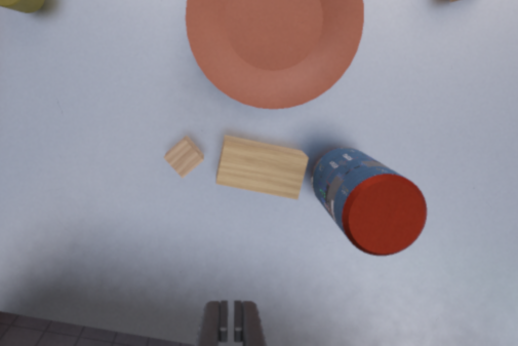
fingers closest to the block at pixel (x=261, y=167) or the plate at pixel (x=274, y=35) = block
the block at pixel (x=184, y=156) sideways correction (millimeters) = left 44
sideways alignment to the spot at (x=369, y=332) (millimeters) = right 152
sideways alignment to the can at pixel (x=369, y=201) (millimeters) = right 104
